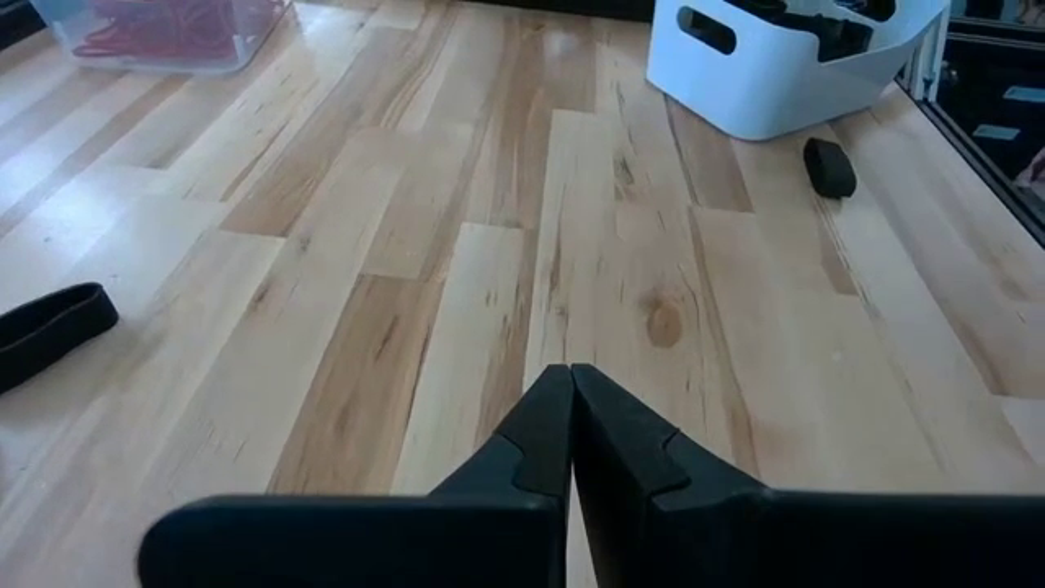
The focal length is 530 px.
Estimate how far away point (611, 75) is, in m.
0.443
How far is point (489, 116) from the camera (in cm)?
38.0
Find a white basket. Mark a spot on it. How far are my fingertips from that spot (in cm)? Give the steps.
Where the fingertips would meet: pixel (575, 390), depth ≈ 11.0 cm
White basket: pixel (763, 90), depth ≈ 35.6 cm
Forward = object depth - fingertip depth = 35.6 - 11.0 = 24.6 cm
Right of the fingertips ≈ 15.1 cm
Down from the fingertips ≈ -16.0 cm
Straight-line distance = √(forward² + right² + down²) = √(24.6² + 15.1² + (-16.0)²) = 33.0 cm
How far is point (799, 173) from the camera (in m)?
0.363
